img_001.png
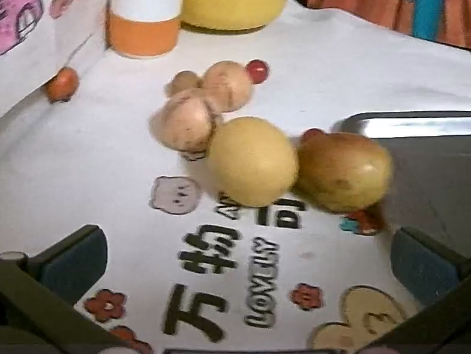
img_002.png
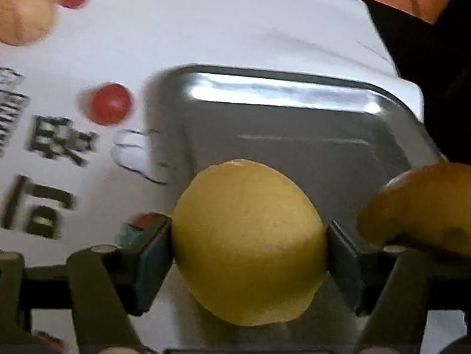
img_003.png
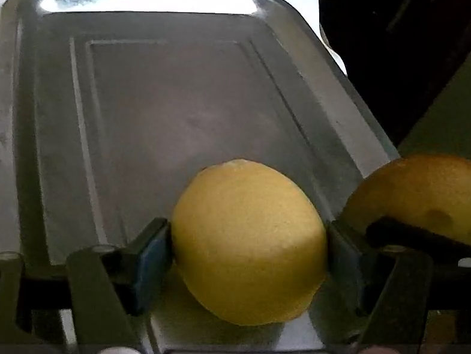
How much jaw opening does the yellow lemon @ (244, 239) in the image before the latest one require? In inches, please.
Around 2.0 inches across.

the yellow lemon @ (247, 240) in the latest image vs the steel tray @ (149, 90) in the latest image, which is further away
That's the steel tray.

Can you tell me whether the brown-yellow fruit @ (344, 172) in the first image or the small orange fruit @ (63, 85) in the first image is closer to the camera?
The brown-yellow fruit is closest.

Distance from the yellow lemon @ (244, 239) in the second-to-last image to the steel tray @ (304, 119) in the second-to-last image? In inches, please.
Around 7.3 inches, point to point.

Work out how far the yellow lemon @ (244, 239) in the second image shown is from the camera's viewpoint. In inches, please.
I'd estimate 5.3 inches.

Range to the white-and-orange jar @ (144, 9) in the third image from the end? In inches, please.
Maybe 16.7 inches.

